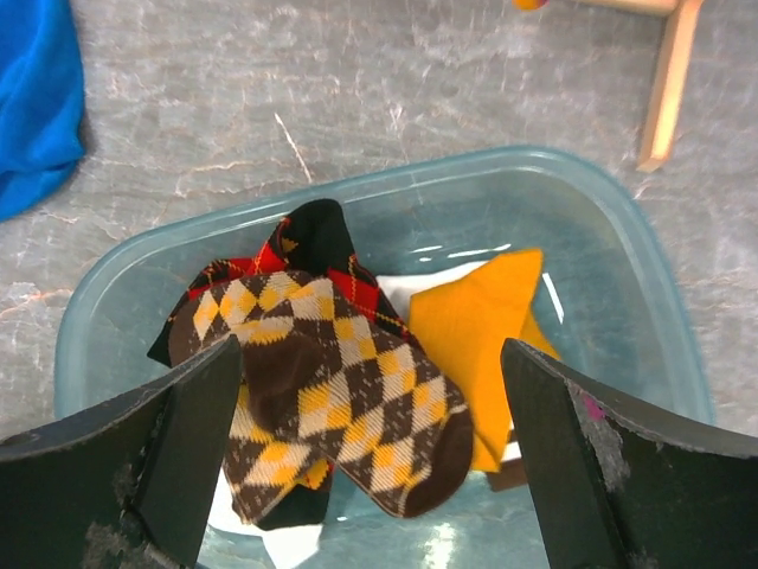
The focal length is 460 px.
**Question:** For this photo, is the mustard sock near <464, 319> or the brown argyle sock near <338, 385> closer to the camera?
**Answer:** brown argyle sock

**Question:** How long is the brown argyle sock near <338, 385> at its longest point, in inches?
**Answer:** 6.0

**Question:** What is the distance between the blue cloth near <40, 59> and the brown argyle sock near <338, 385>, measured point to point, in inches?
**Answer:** 14.8

